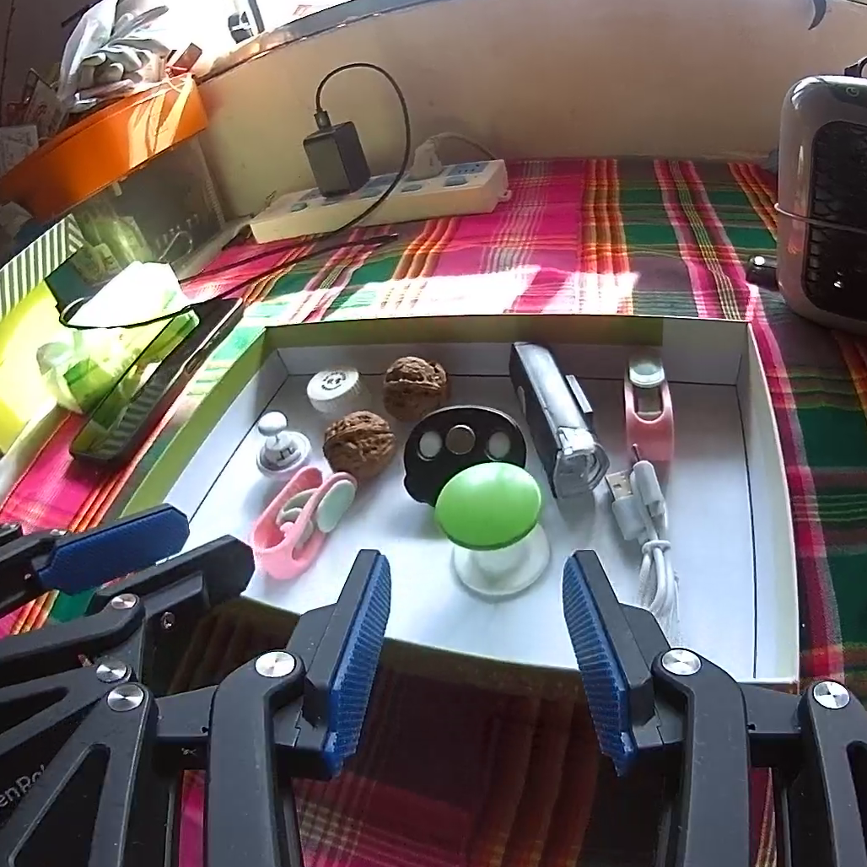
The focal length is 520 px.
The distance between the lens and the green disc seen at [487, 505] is 156 mm.
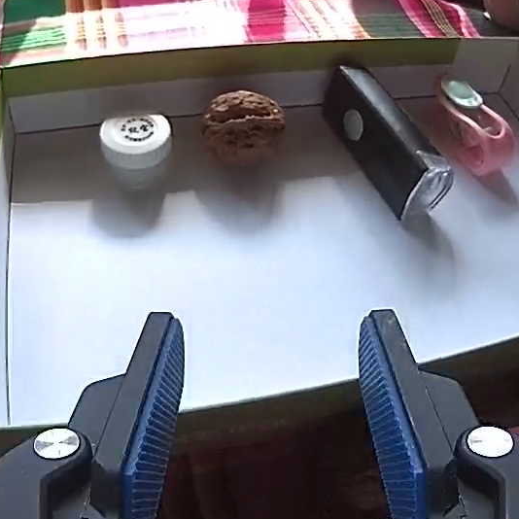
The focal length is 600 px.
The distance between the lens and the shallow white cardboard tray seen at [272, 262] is 210 mm.
